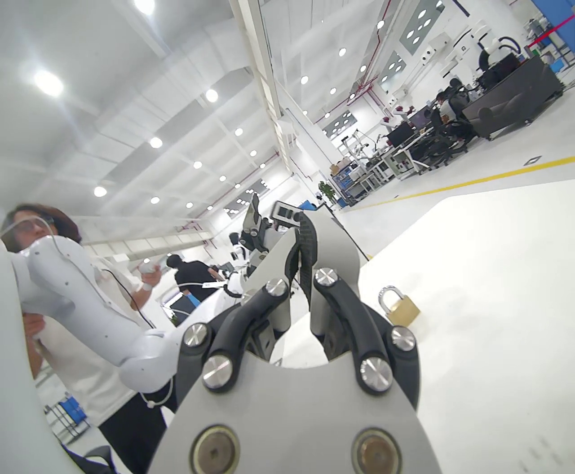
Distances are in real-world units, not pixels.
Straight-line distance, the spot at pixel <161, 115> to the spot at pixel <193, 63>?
0.94 m.
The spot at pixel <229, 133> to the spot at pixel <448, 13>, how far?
6.31 m.
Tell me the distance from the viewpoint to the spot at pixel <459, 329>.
0.24 m.
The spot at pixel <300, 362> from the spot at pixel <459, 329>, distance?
0.31 m.
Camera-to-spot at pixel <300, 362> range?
0.44 m.
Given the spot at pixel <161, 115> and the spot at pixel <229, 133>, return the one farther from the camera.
The spot at pixel <229, 133>.
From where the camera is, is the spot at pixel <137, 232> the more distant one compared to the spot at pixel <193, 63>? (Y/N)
Y.
